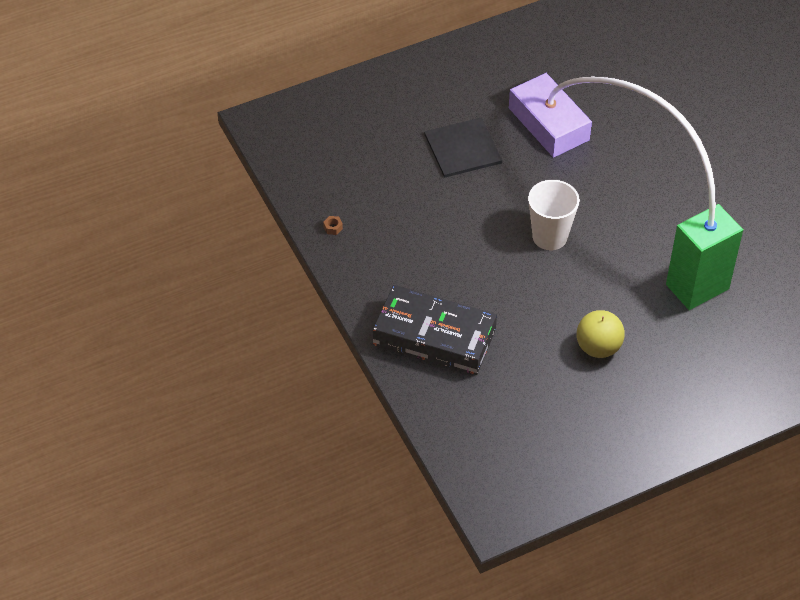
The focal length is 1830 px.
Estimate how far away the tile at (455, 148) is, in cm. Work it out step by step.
Actual size ≈ 9.7 cm
Opposite edges: (434, 154), (492, 140)
Size in the image = √((492 - 434)² + (154 - 140)²) = 60 px
Depth = focal length · actual size / size in the image = 1830 · 9.7 / 60 = 295.9 cm
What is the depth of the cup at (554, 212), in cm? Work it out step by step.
Actual size ≈ 10.4 cm
Opposite edges: (554, 180), (554, 249)
Size in the image = 249 - 180 = 69 px
Depth = focal length · actual size / size in the image = 1830 · 10.4 / 69 = 275.8 cm
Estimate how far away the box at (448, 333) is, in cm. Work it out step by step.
Actual size ≈ 16.5 cm
Opposite edges: (380, 313), (488, 345)
Size in the image = √((488 - 380)² + (345 - 313)²) = 113 px
Depth = focal length · actual size / size in the image = 1830 · 16.5 / 113 = 267.2 cm
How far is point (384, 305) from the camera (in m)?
2.655
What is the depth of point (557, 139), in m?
2.849
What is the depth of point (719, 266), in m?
2.650
